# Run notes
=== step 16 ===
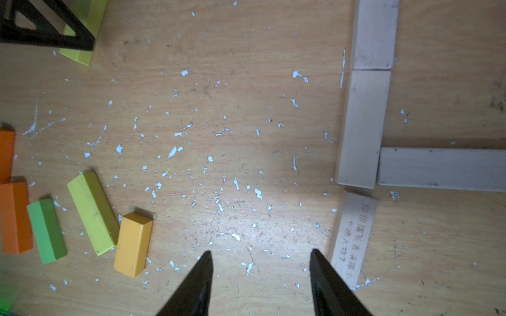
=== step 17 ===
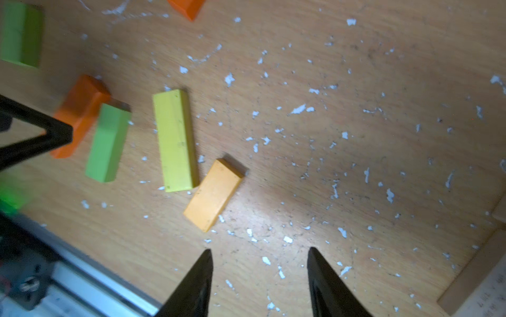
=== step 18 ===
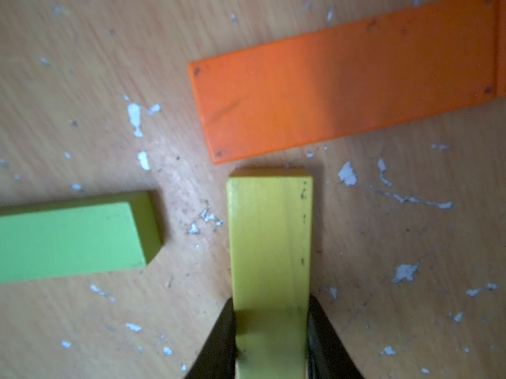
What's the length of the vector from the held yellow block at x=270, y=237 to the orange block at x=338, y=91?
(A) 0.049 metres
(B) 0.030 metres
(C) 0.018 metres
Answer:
A
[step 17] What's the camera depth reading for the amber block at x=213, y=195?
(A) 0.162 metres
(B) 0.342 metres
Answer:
A
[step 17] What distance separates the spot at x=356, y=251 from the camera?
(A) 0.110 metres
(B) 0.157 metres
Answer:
B
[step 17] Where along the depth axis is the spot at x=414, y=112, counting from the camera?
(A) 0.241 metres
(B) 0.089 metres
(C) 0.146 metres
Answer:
C
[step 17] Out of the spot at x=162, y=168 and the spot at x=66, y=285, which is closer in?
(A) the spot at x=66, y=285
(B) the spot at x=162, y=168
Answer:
B
